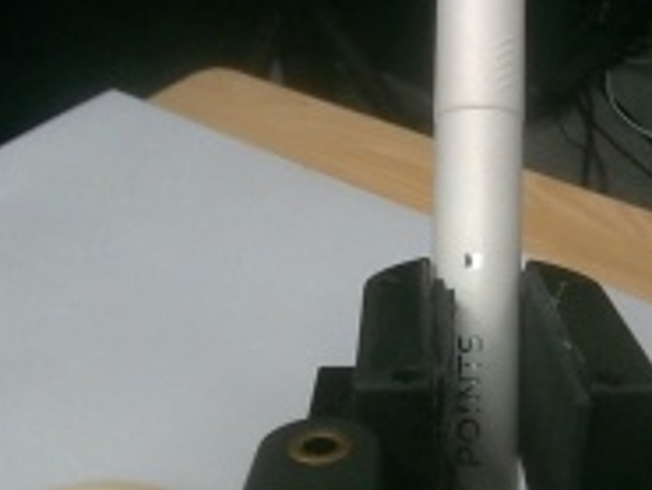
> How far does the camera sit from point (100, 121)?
57.5 centimetres.
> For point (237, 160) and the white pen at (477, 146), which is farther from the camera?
Point (237, 160).
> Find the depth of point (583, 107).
174.8 centimetres.
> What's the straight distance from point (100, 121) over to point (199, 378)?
27.8 centimetres.
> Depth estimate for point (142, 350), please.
38.3 centimetres.
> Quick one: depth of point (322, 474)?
6.6 centimetres.
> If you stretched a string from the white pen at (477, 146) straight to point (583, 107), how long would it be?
178.0 centimetres.
